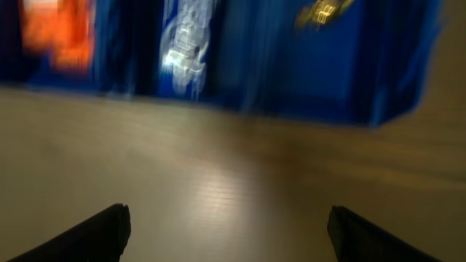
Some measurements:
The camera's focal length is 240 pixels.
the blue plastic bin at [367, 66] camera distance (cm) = 19
